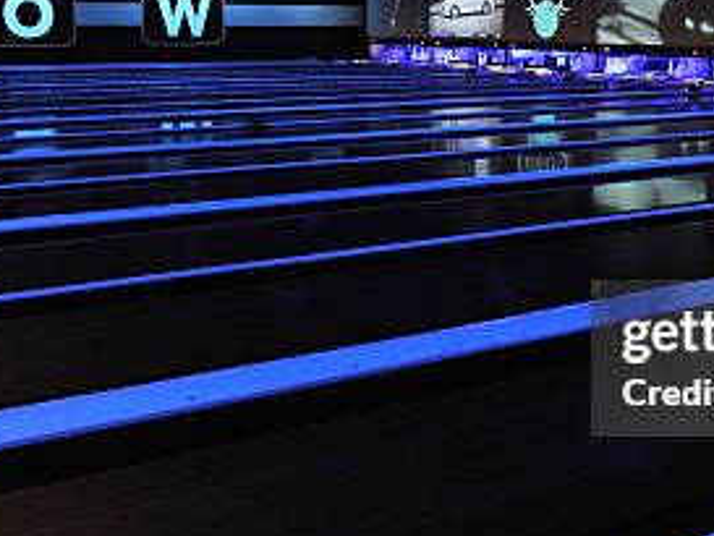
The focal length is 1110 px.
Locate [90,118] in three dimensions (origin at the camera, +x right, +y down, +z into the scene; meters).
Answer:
(-2.03, -1.15, 8.65)

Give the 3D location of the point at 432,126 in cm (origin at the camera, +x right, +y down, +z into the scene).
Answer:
(57, -105, 821)

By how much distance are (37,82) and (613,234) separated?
9378mm

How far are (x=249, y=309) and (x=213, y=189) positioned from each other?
210 cm

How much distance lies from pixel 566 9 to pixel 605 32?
805 mm

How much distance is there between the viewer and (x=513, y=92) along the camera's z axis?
10.6m

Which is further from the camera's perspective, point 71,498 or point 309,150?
point 309,150

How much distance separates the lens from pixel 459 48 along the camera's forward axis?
51.2ft

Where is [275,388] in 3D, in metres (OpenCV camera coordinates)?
(-0.20, 0.30, 2.82)

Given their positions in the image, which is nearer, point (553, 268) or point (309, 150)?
point (553, 268)

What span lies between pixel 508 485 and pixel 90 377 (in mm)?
1190

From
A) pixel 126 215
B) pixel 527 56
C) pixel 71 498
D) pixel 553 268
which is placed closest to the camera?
pixel 71 498

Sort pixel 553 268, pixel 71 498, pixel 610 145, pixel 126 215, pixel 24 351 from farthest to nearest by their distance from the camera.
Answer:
1. pixel 610 145
2. pixel 126 215
3. pixel 553 268
4. pixel 24 351
5. pixel 71 498

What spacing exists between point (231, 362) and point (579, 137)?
4.93 meters

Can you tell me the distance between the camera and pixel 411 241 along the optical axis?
4.42 meters

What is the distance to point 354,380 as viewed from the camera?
287cm

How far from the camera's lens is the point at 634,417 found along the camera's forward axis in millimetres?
2693

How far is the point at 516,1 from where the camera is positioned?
14.3m

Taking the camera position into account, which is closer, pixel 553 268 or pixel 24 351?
pixel 24 351

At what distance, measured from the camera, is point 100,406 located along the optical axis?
274 centimetres

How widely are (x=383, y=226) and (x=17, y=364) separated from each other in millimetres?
2019

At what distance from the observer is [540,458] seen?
8.07 feet

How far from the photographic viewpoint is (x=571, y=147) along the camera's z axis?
6.83m
